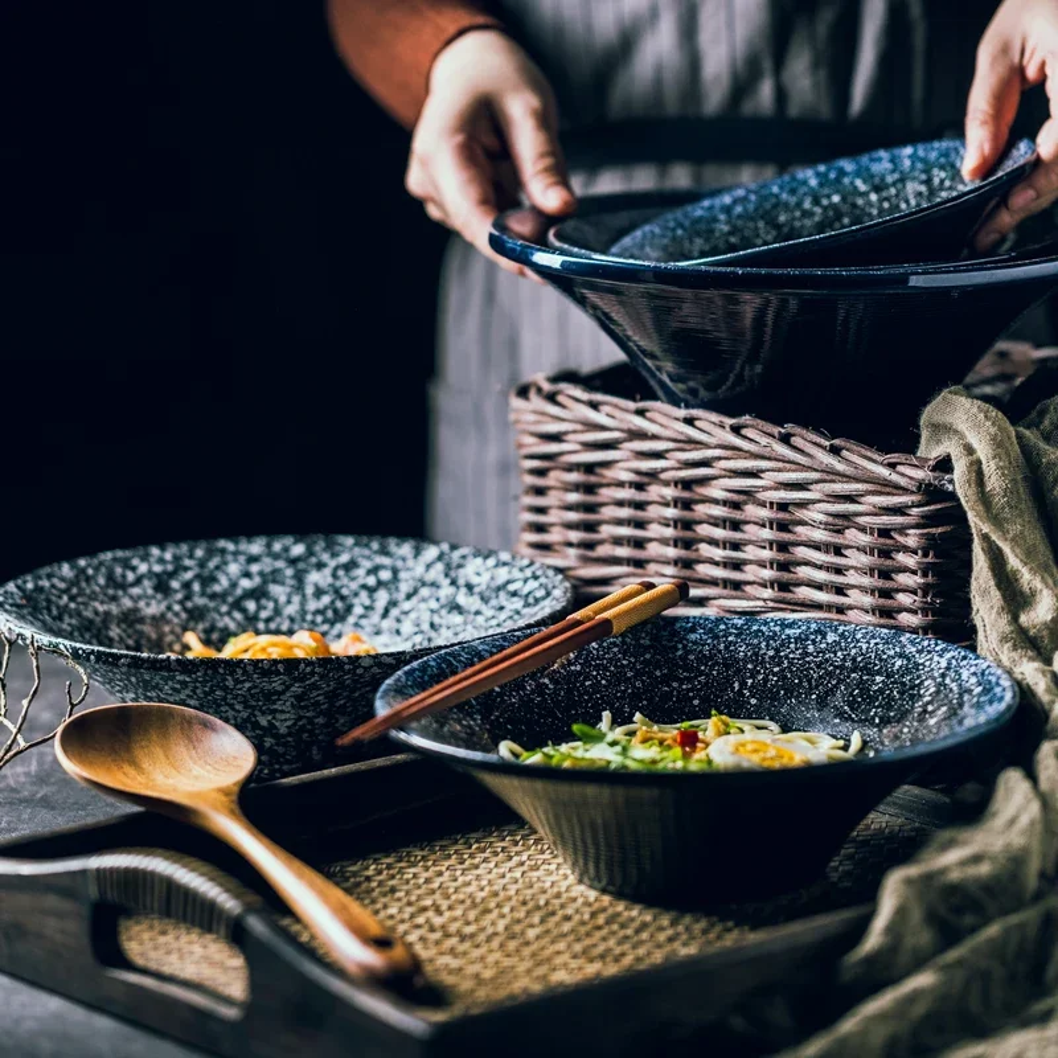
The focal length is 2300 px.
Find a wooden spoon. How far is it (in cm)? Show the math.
Position in the image: (209, 800)
Edge pixels: (90, 710), (413, 977)
Apparent span = √((413 - 90)² + (977 - 710)²) = 419 px
Physical span ≈ 13.6 cm
Depth = focal length × physical span / apparent span = 2300 × 13.6 / 419 = 74.7 cm
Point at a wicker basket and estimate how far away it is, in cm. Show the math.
Position in the image: (738, 511)
Edge pixels: (520, 451), (968, 570)
Apparent span = √((968 - 520)² + (570 - 451)²) = 464 px
Physical span ≈ 18.2 cm
Depth = focal length × physical span / apparent span = 2300 × 18.2 / 464 = 90.2 cm
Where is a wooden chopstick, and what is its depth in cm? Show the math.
Position in the image: (528, 657)
Edge pixels: (337, 742), (687, 583)
Apparent span = √((687 - 337)² + (742 - 583)²) = 384 px
Physical span ≈ 12.8 cm
Depth = focal length × physical span / apparent span = 2300 × 12.8 / 384 = 76.7 cm
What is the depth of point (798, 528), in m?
0.877
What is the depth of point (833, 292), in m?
0.821
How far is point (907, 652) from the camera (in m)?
0.785
